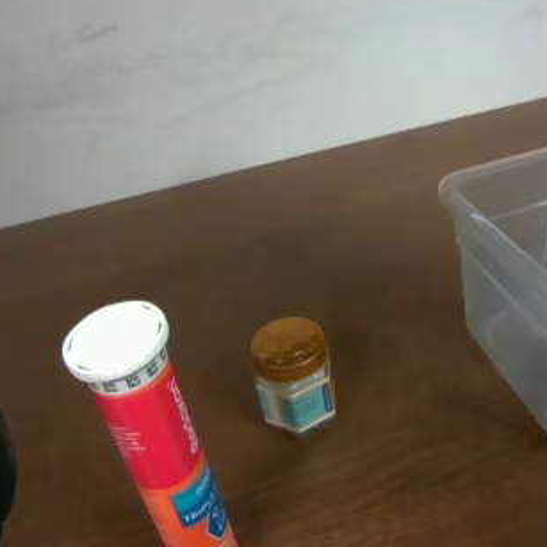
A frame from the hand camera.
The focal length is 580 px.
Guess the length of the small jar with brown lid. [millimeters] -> 61 millimeters
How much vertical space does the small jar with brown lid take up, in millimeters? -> 55 millimeters
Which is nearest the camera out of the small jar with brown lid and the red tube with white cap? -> The red tube with white cap
